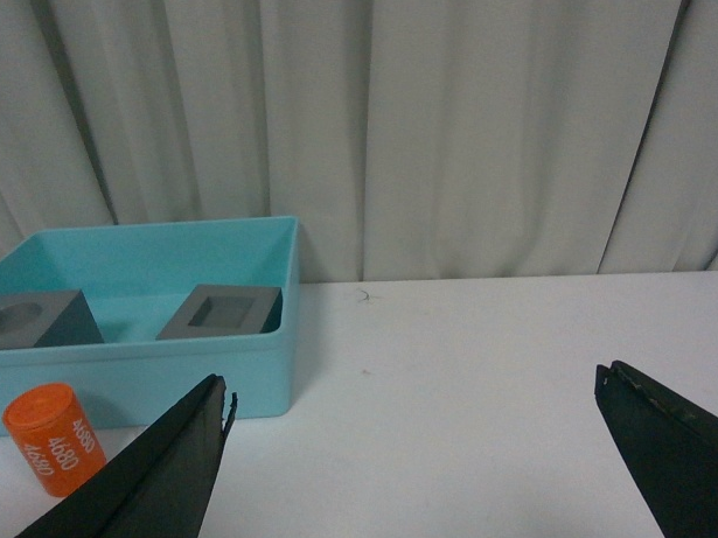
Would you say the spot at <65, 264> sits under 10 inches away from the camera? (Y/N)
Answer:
N
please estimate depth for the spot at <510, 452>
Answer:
15.5 inches
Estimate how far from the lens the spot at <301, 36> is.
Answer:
18.3 inches
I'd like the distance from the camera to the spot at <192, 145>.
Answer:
20.6 inches
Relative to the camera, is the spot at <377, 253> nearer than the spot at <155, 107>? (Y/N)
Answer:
N
